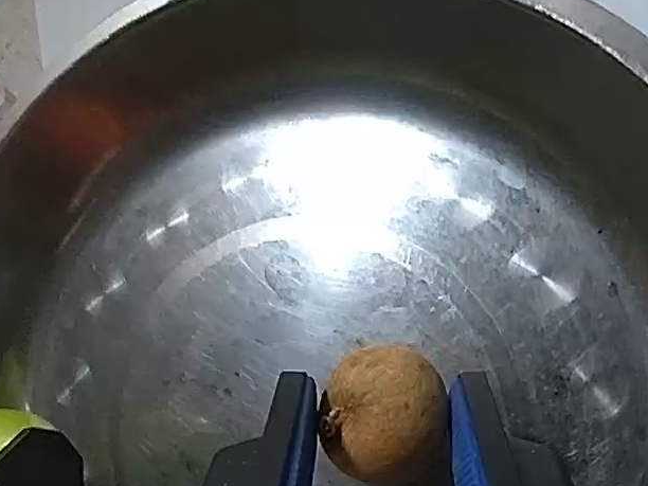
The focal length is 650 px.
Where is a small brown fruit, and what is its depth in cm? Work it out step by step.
Position in the image: (387, 402)
Opposite edges: (383, 346), (383, 480)
Size in pixels = 480 - 346 = 134 px
Actual size ≈ 2.6 cm
Distance = focal length · actual size / size in pixels = 650 · 2.6 / 134 = 12.6 cm
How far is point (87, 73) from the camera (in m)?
0.163
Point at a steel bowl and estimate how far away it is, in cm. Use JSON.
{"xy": [304, 154], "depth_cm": 16.9}
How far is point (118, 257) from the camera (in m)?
0.180
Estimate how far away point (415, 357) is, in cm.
12.6
